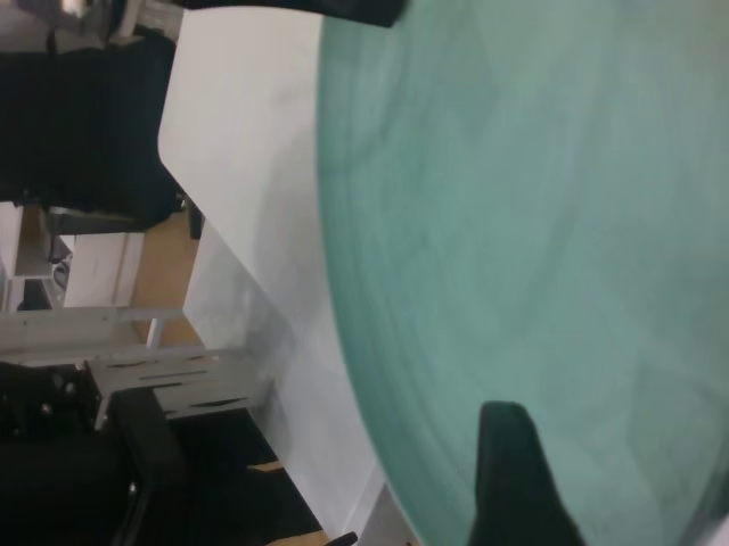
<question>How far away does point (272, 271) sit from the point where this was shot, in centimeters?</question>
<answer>58.2</answer>
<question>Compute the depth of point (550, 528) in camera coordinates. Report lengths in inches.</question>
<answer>3.4</answer>
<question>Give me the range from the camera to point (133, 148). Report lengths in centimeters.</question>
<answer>142.1</answer>
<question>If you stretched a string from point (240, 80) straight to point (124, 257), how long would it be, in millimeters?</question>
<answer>1855</answer>
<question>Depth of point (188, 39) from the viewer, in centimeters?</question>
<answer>70.3</answer>
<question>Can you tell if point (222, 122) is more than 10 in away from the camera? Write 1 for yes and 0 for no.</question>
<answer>1</answer>
